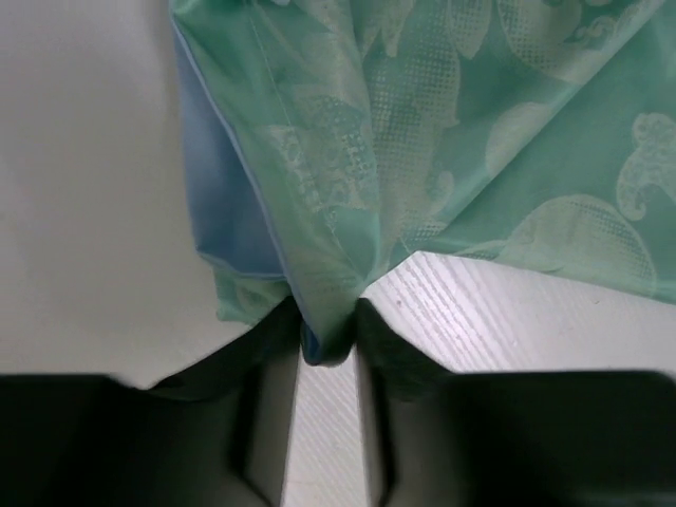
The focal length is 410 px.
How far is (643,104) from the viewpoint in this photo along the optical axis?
195 mm

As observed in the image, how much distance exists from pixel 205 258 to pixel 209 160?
0.038 meters

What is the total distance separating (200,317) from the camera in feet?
0.583

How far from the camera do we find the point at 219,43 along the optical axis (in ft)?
0.456

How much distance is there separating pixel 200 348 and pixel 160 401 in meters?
0.146

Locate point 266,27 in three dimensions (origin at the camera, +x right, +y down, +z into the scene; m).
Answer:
(-0.025, -0.079, 0.139)

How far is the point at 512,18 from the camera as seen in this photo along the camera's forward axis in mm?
171

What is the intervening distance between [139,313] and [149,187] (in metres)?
0.053

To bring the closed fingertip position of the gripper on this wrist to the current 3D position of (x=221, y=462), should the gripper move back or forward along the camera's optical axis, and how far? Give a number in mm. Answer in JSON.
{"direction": "back", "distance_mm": 89}

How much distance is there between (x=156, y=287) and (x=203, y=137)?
0.067 metres

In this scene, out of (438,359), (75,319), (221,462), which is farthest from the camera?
(438,359)

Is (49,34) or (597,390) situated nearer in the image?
(597,390)

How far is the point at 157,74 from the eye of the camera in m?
0.161

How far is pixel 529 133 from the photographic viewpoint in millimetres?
169

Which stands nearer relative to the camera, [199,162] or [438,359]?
[199,162]

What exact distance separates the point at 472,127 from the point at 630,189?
0.098m

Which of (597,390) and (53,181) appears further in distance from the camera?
(53,181)

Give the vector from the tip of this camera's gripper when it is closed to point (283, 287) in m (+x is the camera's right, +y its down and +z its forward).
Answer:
(-0.016, -0.006, 0.006)

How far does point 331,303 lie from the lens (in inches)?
5.07

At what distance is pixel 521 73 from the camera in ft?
0.545

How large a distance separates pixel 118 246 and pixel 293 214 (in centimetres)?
8.6

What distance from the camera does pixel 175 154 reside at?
167 millimetres

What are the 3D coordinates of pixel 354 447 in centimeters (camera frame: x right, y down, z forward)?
(0.6, 9.1, 19.9)

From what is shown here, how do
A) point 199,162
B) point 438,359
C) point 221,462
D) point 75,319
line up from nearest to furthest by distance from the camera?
point 221,462
point 199,162
point 75,319
point 438,359

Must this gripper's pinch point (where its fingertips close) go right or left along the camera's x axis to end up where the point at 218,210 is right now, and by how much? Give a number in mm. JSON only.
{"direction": "left", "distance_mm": 39}

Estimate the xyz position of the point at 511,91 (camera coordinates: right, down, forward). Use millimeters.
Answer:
(69, -68, 165)

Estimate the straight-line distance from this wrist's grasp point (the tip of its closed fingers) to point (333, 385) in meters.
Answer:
0.060
